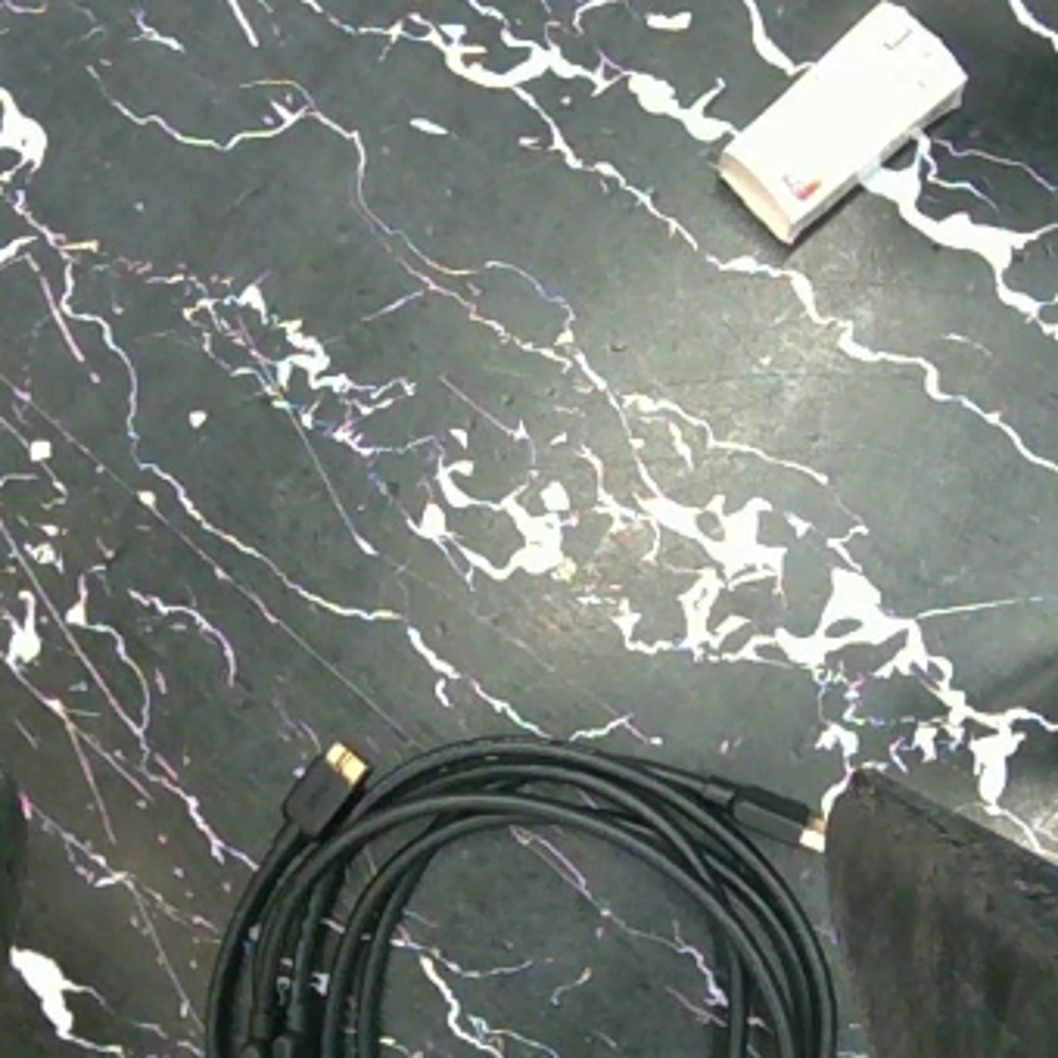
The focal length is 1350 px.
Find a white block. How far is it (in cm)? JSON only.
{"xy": [875, 91], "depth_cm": 32.7}
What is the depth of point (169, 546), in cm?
38.3
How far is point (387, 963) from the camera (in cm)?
37.1
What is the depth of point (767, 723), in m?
0.351
